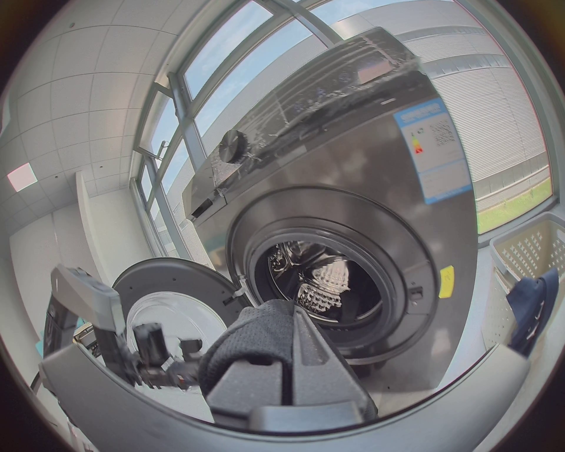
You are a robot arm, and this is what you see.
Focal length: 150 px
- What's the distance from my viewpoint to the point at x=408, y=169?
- about 13.6 centimeters
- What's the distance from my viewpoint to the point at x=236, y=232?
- about 33.2 centimeters
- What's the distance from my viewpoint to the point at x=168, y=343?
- about 26.1 centimeters
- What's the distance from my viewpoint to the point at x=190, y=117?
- about 132.3 centimeters
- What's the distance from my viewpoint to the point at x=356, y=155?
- about 16.1 centimeters
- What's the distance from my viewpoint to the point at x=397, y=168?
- about 14.2 centimeters
